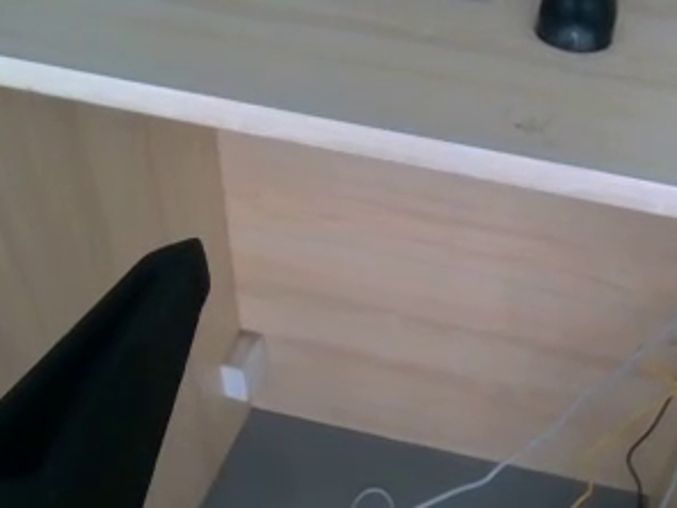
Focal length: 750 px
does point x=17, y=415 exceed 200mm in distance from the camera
nope
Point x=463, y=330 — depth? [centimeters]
105.4cm
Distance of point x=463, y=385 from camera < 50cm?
nope
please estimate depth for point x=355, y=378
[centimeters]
119.1cm
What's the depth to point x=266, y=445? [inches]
50.3in
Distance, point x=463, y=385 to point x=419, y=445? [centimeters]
18.5cm
